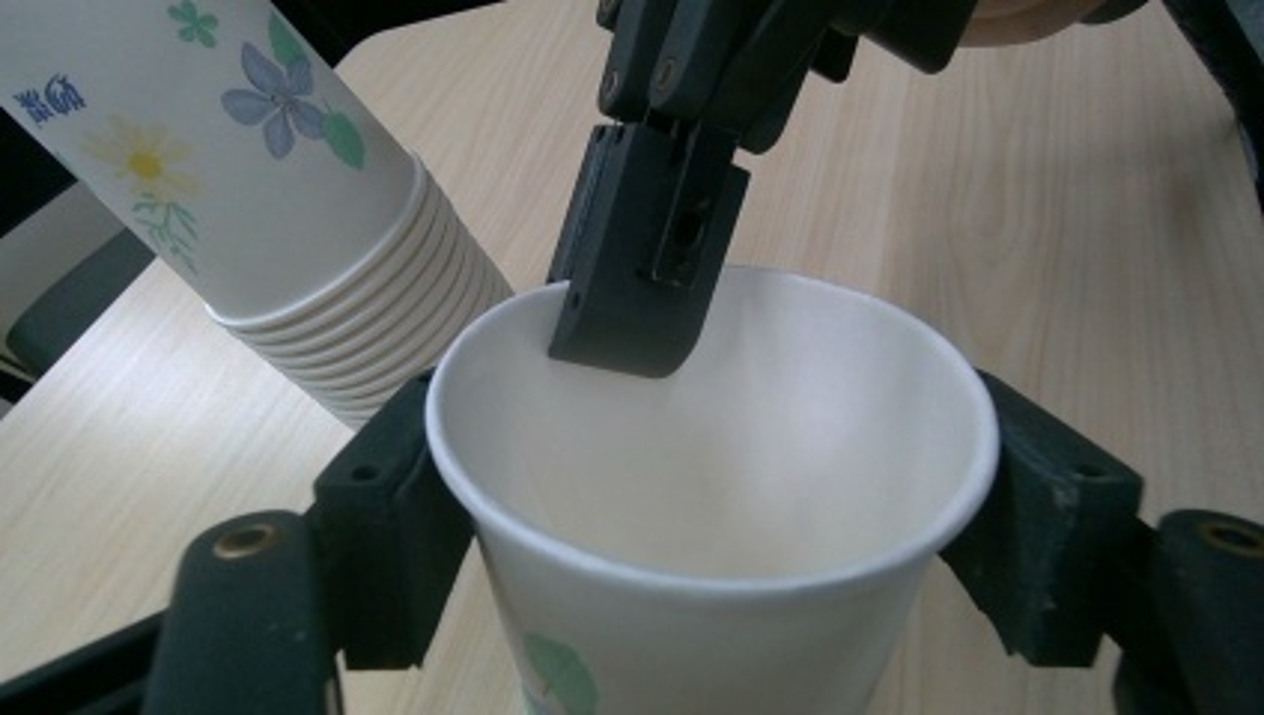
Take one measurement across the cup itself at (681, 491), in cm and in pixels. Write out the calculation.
Physical size ≈ 5.5 cm
Endpoints: (451, 491), (985, 491)
Size in the image = 985 − 451 = 534 px
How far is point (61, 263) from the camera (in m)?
1.309
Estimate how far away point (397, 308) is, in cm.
17.5
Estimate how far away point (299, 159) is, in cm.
14.8
